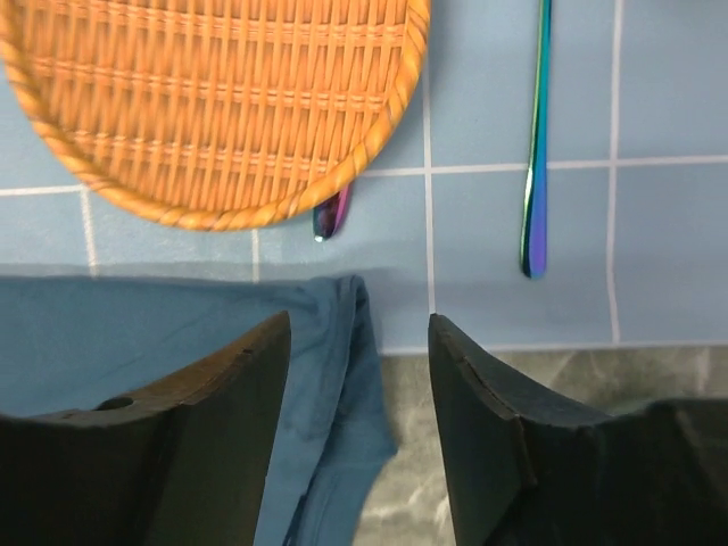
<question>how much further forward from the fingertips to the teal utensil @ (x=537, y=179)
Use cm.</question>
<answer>Approximately 7.9 cm.</answer>
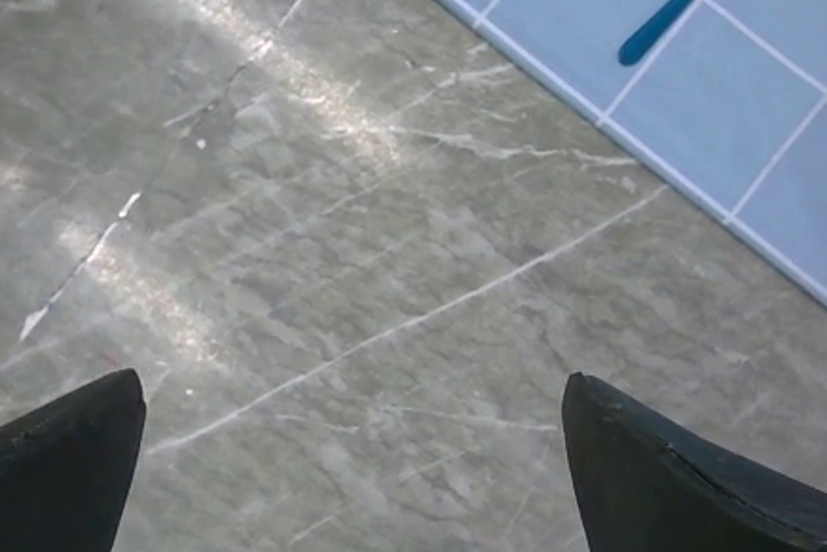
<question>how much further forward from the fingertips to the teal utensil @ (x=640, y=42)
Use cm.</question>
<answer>Approximately 27.0 cm.</answer>
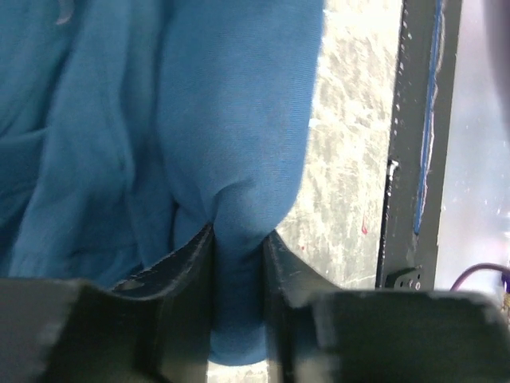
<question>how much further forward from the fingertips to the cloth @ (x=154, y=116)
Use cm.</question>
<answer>Approximately 3.9 cm.</answer>
